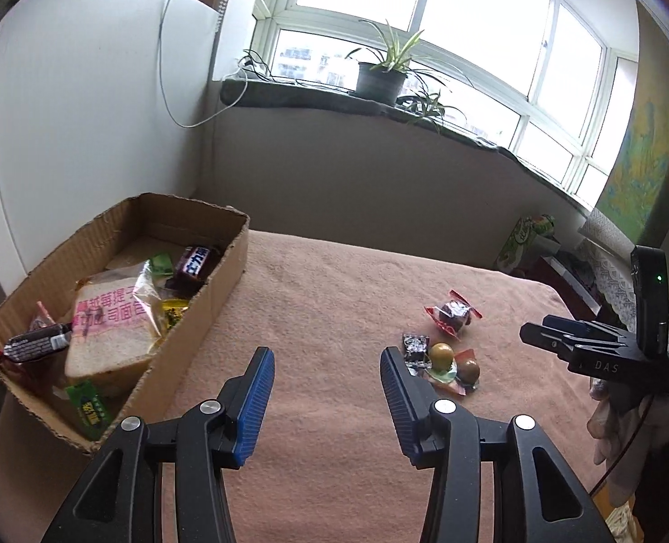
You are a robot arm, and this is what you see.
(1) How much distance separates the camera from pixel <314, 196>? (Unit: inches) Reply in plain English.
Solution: About 30.7 inches from the camera.
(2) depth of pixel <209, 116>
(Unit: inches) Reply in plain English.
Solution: I'd say 23.7 inches.
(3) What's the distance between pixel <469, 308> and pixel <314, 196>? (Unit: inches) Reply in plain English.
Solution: It's about 22.9 inches.
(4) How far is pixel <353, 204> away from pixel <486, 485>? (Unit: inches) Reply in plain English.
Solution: I'd say 29.7 inches.
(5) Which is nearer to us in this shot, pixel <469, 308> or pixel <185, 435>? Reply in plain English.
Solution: Pixel <185, 435> is nearer.
